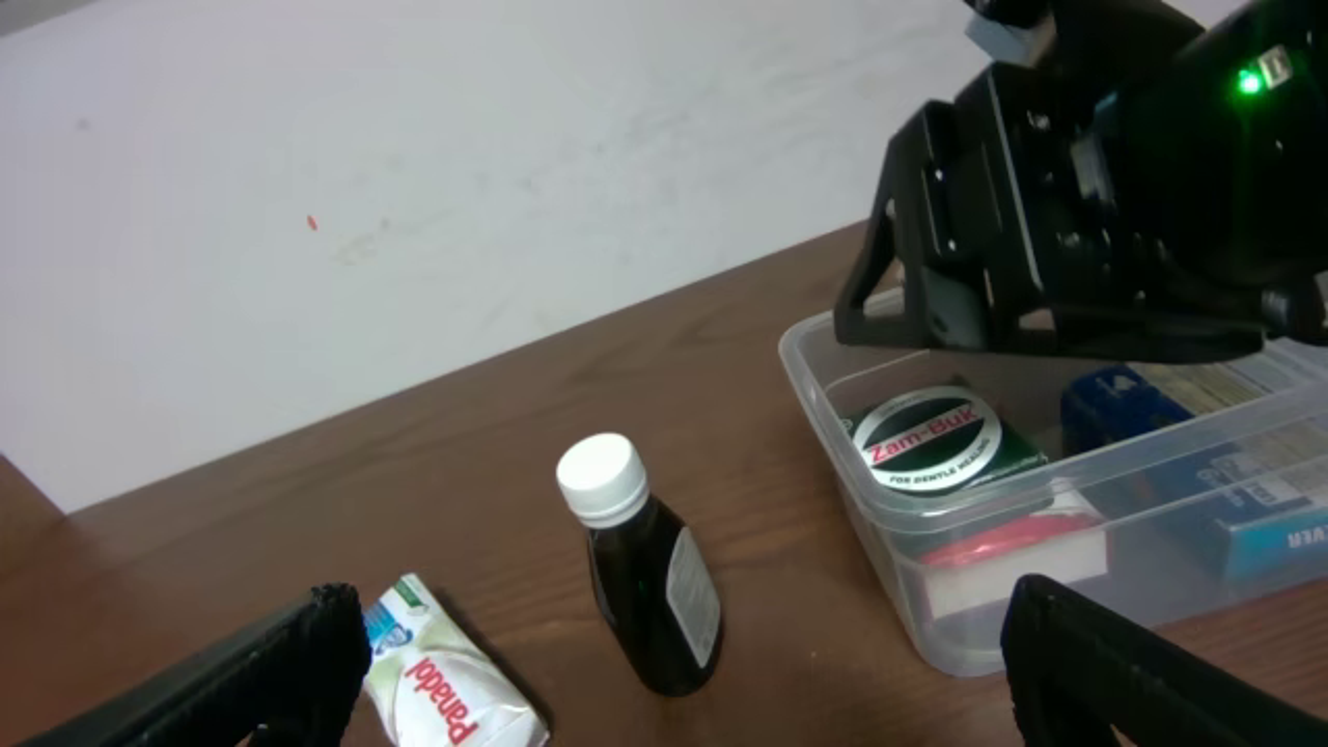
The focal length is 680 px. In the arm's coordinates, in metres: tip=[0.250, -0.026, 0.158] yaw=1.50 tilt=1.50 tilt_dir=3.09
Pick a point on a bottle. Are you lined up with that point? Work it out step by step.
Bottle: pixel (656, 598)
Where the gripper would land, going straight down: below the image
Offset right in the image ≈ -0.039 m
Offset up in the image ≈ 0.110 m
Image right, in the arm's axes = (cos(yaw), sin(yaw)) = (cos(1.50), sin(1.50)) = (0.071, 0.997)
Image up, in the arm's axes = (-sin(yaw), cos(yaw)) = (-0.997, 0.071)
Move = offset right × image right + offset up × image up = -0.039 × (0.071, 0.997) + 0.110 × (-0.997, 0.071) = (-0.112, -0.031) m
Goal = tip + move = (0.250, -0.026) + (-0.112, -0.031) = (0.138, -0.057) m
Length of the move = √((-0.112)² + (-0.031)²) = 0.116 m
Lined up (within 0.02 m)? 0.116 ≥ 0.02, so no
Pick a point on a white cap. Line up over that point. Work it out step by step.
White cap: pixel (602, 469)
Where the gripper would land, going straight down: below the image
Offset right in the image ≈ -0.043 m
Offset up in the image ≈ 0.122 m
Image right, in the arm's axes = (cos(yaw), sin(yaw)) = (cos(1.50), sin(1.50)) = (0.071, 0.997)
Image up, in the arm's axes = (-sin(yaw), cos(yaw)) = (-0.997, 0.071)
Move = offset right × image right + offset up × image up = -0.043 × (0.071, 0.997) + 0.122 × (-0.997, 0.071) = (-0.125, -0.034) m
Goal = tip + move = (0.250, -0.026) + (-0.125, -0.034) = (0.125, -0.060) m
Length of the move = √((-0.125)² + (-0.034)²) = 0.130 m
Lined up before moving (within 0.02 m)? 0.130 ≥ 0.02, so no
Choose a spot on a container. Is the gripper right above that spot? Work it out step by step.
Container: pixel (1165, 584)
Where the gripper would land, going straight down: below the image
Offset right in the image ≈ 0.135 m
Offset up in the image ≈ 0.096 m
Image right, in the arm's axes = (cos(yaw), sin(yaw)) = (cos(1.50), sin(1.50)) = (0.071, 0.997)
Image up, in the arm's axes = (-sin(yaw), cos(yaw)) = (-0.997, 0.071)
Move = offset right × image right + offset up × image up = 0.135 × (0.071, 0.997) + 0.096 × (-0.997, 0.071) = (-0.086, 0.141) m
Goal = tip + move = (0.250, -0.026) + (-0.086, 0.141) = (0.164, 0.115) m
Length of the move = √((-0.086)² + 0.141²) = 0.165 m
Lined up (within 0.02 m)? 0.165 ≥ 0.02, so no
